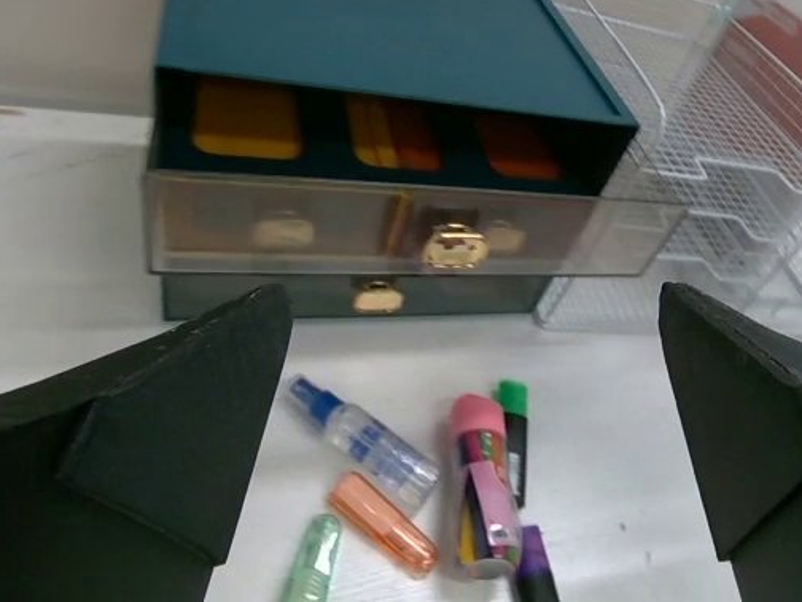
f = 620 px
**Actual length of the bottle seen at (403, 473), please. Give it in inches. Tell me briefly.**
Maybe 5.1 inches.

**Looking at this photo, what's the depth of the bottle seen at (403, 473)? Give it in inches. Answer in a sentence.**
That's 17.0 inches.

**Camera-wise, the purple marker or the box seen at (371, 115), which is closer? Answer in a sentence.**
The purple marker is the nearer one.

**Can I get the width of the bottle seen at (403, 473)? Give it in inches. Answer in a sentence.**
It measures about 1.2 inches.

